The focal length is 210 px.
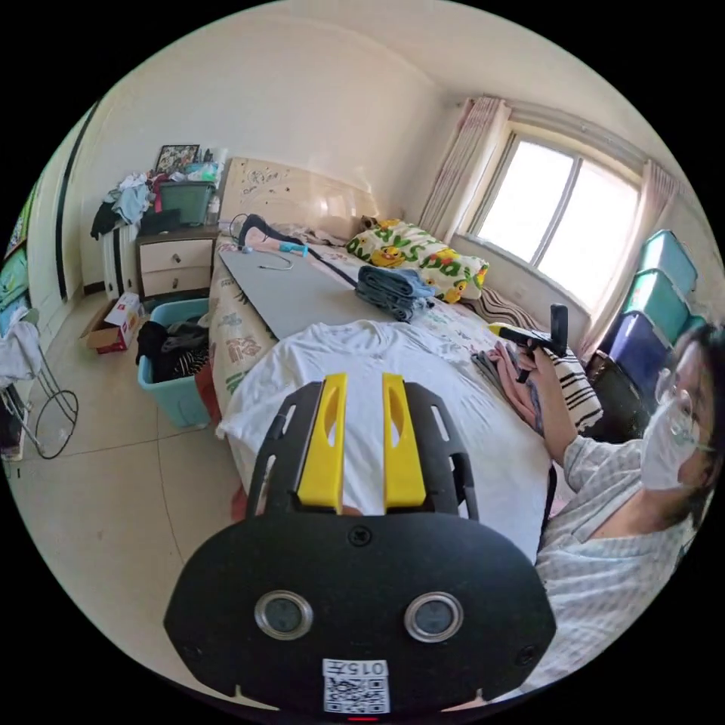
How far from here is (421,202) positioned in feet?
6.026

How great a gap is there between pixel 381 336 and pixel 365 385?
210 millimetres

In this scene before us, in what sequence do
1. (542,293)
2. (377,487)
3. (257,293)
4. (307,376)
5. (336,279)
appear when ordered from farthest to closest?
1. (542,293)
2. (336,279)
3. (257,293)
4. (307,376)
5. (377,487)

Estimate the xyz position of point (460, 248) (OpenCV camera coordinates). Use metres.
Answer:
(0.913, -1.156, 1.717)

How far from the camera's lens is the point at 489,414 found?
1.549ft

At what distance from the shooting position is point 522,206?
131.5 centimetres

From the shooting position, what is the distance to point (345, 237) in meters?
1.878

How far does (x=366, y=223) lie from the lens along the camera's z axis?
5.748 ft

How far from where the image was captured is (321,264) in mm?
1016

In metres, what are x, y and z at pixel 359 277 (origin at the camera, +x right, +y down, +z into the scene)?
(-0.018, -0.336, 0.739)

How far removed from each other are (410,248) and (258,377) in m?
1.411

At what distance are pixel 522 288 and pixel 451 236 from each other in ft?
2.791

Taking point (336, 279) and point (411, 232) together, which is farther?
point (411, 232)

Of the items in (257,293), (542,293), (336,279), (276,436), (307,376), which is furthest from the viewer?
(542,293)

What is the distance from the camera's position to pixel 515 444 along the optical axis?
1.352 ft

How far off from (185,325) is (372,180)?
214.2cm

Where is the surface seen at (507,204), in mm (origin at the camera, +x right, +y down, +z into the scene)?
(1430, -1644, 1430)

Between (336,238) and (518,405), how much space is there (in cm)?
188.1

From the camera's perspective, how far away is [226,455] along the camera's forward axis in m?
0.600

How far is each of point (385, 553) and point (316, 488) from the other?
3.1cm

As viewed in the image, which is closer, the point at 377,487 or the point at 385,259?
the point at 377,487

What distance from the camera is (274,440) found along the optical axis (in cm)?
7.9
